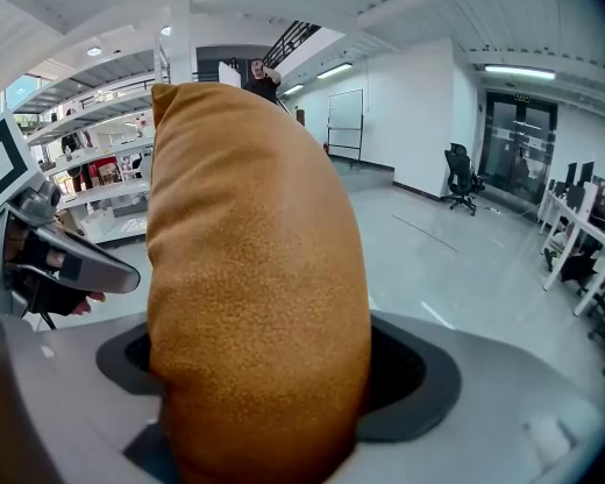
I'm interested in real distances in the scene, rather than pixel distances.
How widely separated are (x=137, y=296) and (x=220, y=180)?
1452 mm

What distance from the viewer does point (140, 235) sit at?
1.48 m

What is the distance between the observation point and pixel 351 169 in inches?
128.15

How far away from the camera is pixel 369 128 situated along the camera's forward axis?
3.33 meters

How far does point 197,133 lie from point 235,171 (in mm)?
41

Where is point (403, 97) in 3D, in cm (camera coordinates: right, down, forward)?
(197.6, -256.3, 247.4)

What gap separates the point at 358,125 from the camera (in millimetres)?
3399

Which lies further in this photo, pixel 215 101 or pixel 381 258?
pixel 381 258

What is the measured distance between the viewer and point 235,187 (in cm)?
6.6

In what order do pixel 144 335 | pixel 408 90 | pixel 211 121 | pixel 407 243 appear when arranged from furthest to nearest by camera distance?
pixel 408 90 → pixel 407 243 → pixel 211 121 → pixel 144 335

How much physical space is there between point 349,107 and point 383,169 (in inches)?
65.46

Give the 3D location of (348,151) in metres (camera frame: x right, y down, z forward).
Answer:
(1.171, -2.149, 3.947)

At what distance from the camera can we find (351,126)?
11.700ft

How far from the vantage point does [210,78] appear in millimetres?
3960

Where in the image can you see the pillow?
(251, 279)

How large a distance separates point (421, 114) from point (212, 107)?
148.32 inches

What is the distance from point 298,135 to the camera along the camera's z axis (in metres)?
0.09

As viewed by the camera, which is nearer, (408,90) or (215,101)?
(215,101)
